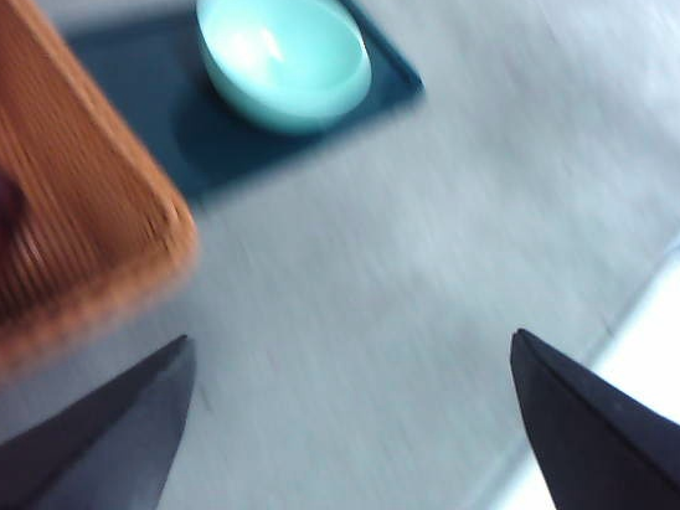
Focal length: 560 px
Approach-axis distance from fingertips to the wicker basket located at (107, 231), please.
~18.7 centimeters
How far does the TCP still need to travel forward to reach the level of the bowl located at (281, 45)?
~36.8 centimeters
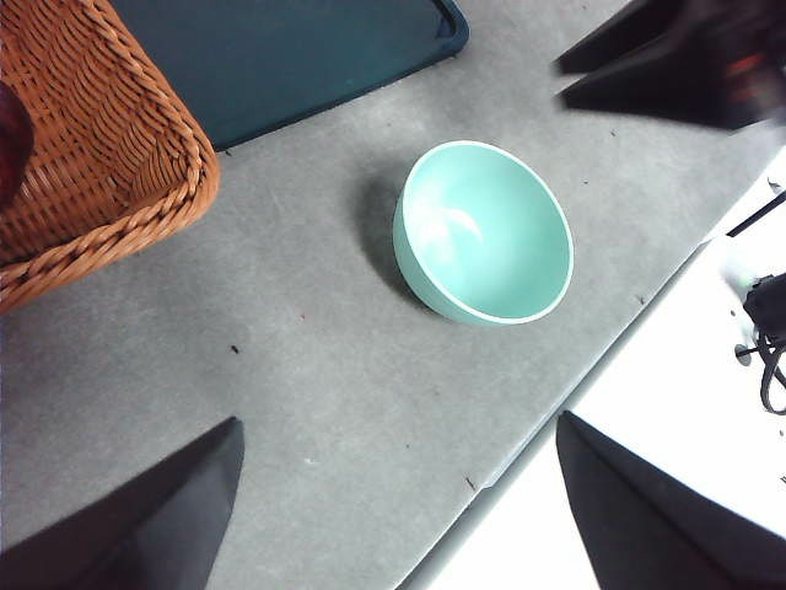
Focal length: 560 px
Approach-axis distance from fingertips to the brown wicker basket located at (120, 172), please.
~19.1 centimeters
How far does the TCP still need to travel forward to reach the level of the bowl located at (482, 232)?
~28.6 centimeters
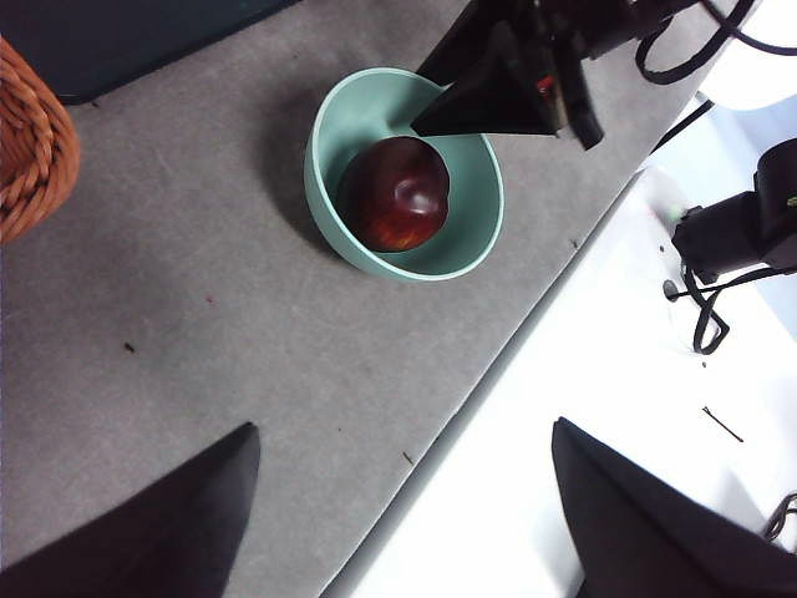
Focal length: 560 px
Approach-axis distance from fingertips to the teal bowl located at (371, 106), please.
~24.0 centimeters
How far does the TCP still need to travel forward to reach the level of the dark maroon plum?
~18.9 centimeters
